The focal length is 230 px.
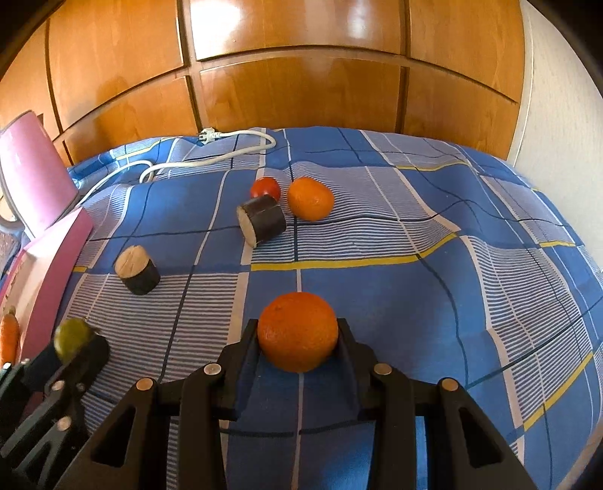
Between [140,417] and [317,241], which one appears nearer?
[140,417]

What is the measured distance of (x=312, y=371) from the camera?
0.110 m

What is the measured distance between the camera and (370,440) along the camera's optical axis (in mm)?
80

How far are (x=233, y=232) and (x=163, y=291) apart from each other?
0.076 m

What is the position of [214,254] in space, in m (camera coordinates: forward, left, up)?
(0.174, 0.064, 0.007)

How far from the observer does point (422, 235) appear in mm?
177

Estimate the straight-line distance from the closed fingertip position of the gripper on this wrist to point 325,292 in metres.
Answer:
0.029

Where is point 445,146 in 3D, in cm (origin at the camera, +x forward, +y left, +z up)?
(32.0, -27.1, 21.2)

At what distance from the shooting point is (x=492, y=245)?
0.543 ft

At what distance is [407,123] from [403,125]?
11 millimetres

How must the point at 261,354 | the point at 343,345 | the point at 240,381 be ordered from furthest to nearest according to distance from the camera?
the point at 261,354 > the point at 343,345 > the point at 240,381

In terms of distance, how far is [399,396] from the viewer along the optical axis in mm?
60

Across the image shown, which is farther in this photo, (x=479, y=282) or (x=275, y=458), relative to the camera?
(x=479, y=282)

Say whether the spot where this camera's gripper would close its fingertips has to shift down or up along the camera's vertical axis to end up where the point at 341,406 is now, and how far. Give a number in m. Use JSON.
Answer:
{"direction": "down", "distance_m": 0.033}

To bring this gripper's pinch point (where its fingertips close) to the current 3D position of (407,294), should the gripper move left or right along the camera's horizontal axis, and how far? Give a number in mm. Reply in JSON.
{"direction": "right", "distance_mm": 70}

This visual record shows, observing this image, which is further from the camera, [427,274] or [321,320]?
[427,274]

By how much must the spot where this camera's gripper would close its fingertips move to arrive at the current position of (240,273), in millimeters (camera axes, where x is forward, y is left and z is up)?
(30, 40, 29)

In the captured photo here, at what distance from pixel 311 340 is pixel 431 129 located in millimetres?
507

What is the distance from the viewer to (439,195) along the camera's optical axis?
0.214 m

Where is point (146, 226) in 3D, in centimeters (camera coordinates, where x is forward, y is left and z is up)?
(20.2, 15.7, 3.8)

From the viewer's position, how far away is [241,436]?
0.279 ft

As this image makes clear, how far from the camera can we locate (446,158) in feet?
0.923

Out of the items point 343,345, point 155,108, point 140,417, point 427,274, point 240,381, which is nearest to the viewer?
point 140,417

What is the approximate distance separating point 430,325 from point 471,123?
0.534 meters

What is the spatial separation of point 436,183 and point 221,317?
0.274m

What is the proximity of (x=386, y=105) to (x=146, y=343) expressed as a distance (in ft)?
1.629

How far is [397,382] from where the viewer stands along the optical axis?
0.223 ft
